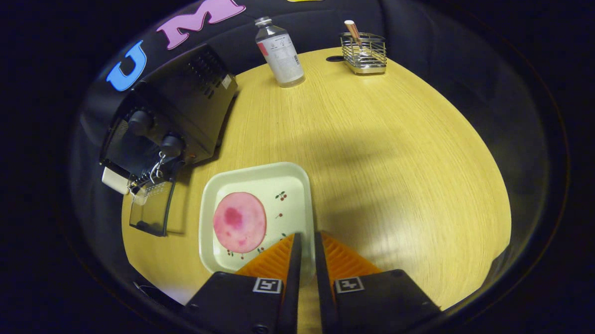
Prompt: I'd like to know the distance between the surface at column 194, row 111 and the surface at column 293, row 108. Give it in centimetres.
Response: 15.9cm

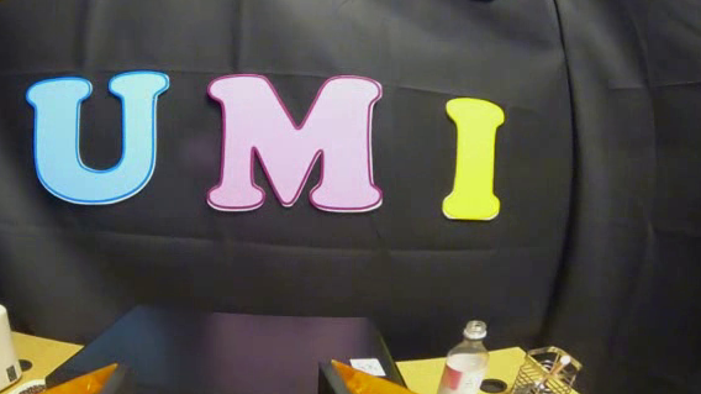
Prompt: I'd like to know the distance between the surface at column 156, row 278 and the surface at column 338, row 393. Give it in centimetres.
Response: 73.9cm

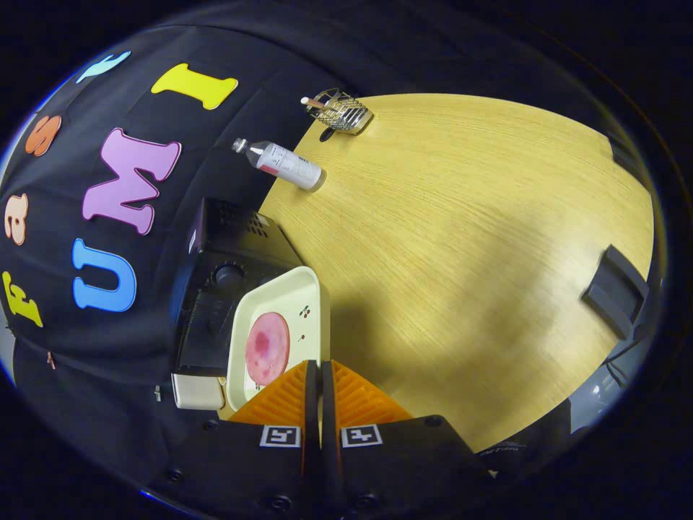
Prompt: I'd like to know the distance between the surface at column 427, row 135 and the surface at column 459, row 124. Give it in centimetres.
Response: 5.6cm

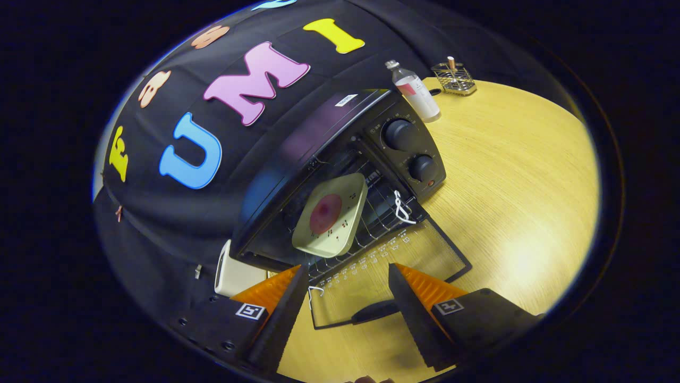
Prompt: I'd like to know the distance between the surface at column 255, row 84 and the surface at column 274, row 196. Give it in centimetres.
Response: 62.7cm

